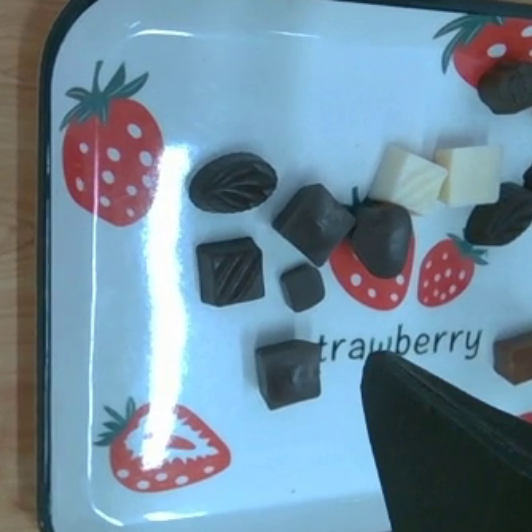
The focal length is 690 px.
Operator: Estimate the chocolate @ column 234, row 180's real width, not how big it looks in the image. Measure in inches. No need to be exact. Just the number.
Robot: 1
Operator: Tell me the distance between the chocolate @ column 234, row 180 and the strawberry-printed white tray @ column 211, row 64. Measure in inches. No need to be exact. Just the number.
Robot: 2
